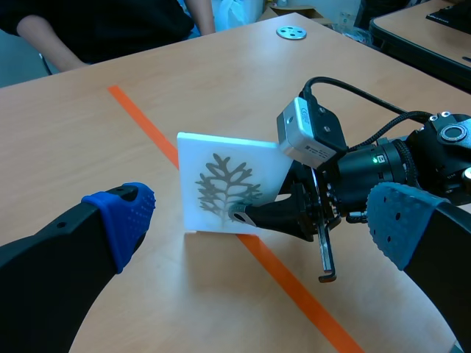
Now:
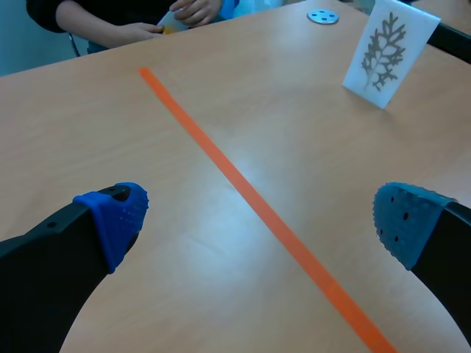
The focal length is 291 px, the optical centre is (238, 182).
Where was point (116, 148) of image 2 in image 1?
[86, 168]
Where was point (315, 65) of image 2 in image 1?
[285, 79]
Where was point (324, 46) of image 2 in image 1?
[293, 61]
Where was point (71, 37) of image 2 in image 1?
[41, 55]
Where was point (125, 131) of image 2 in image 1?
[95, 150]
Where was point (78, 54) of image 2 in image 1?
[50, 72]
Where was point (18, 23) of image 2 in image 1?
out of view
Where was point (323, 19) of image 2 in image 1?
[291, 35]
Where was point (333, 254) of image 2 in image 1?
[305, 266]
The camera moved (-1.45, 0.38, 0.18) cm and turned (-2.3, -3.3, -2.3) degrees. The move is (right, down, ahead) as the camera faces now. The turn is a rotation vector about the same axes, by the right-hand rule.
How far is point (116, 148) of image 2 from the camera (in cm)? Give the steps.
Same point in image 1: (86, 168)
Lens distortion: small
With the camera's turn undone = (86, 168) rotated by (2.3, 3.3, 2.3) degrees = (107, 151)
Parallax in x = 107 - 116 = -9 px, too small to triangulate
Depth ~ 40.2 cm
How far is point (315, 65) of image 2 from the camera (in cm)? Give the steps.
Same point in image 1: (285, 79)
Lens distortion: small
With the camera's turn undone = (285, 79) rotated by (2.3, 3.3, 2.3) degrees = (308, 67)
Parallax in x = 308 - 315 = -7 px, too small to triangulate
Depth ~ 55.9 cm
